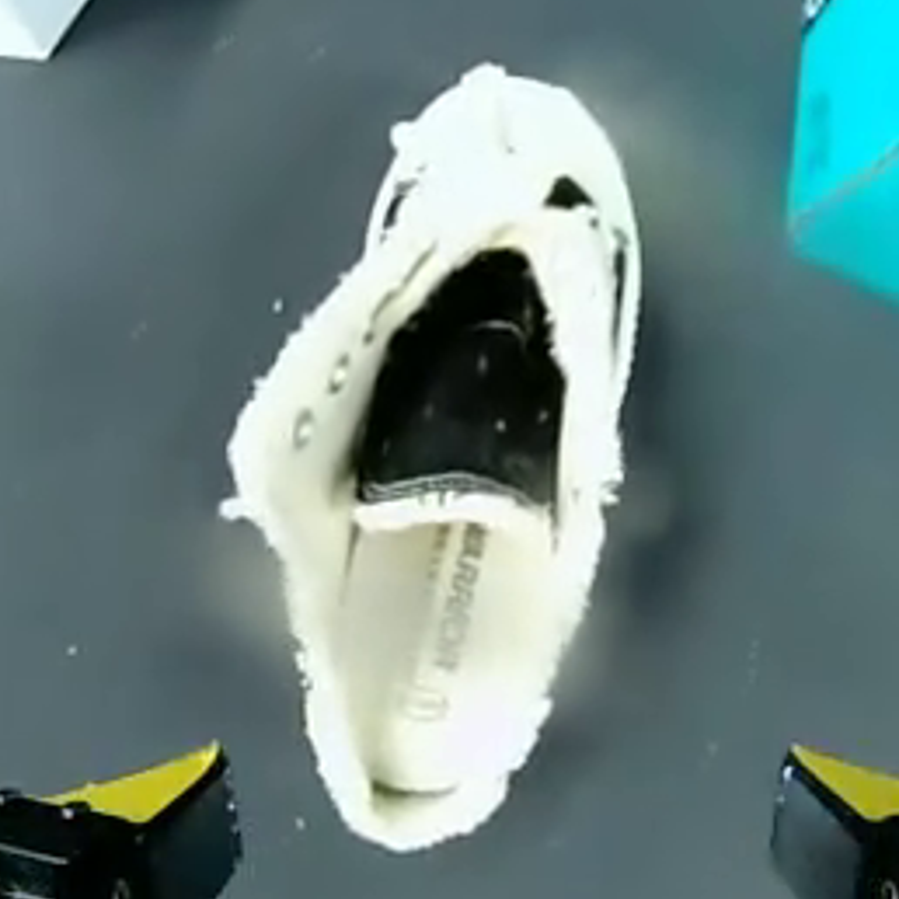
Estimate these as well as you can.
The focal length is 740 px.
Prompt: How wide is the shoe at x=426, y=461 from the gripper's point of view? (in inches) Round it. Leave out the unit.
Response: 3

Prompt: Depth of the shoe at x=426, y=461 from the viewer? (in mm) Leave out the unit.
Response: 188

